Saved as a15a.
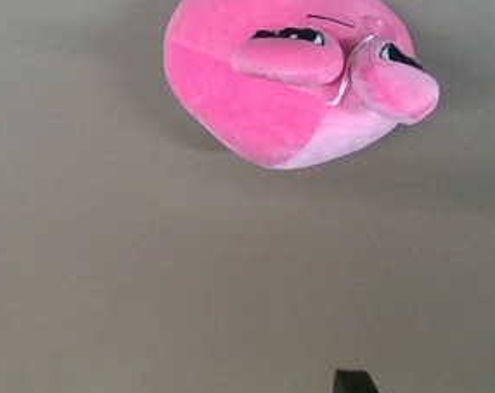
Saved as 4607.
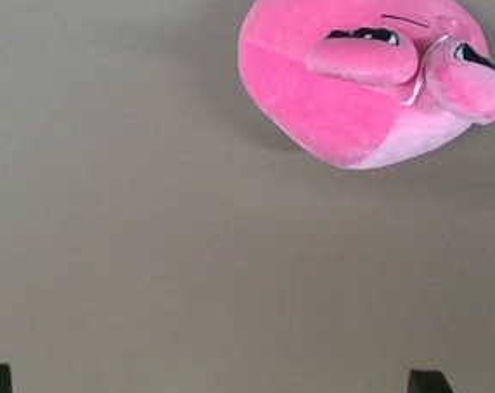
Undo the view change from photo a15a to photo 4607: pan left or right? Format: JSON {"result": "right"}
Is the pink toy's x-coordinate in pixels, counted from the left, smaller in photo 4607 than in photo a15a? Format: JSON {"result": "no"}
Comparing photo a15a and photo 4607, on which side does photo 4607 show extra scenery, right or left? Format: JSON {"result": "left"}
